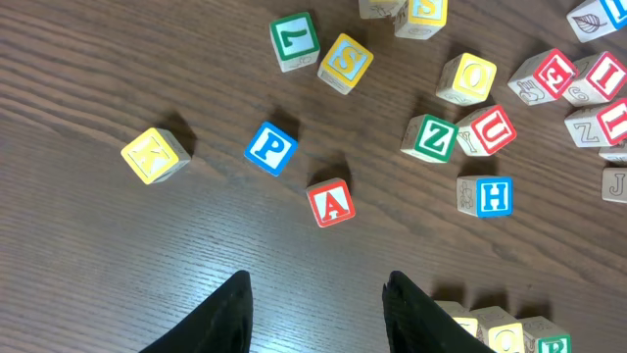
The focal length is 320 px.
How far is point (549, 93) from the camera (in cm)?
25.1
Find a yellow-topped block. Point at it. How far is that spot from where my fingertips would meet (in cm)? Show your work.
Where the fingertips would meet: at (312, 289), depth ≈ 9.5 cm
Yellow-topped block: at (155, 156), depth ≈ 22.6 cm
Forward = object depth - fingertip depth = 22.6 - 9.5 = 13.1 cm
Right of the fingertips ≈ -11.3 cm
Down from the fingertips ≈ -4.8 cm
Distance = √(forward² + right² + down²) = √(13.1² + (-11.3)² + (-4.8)²) = 18.0 cm
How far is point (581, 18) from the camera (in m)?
0.268
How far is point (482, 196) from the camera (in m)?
0.250
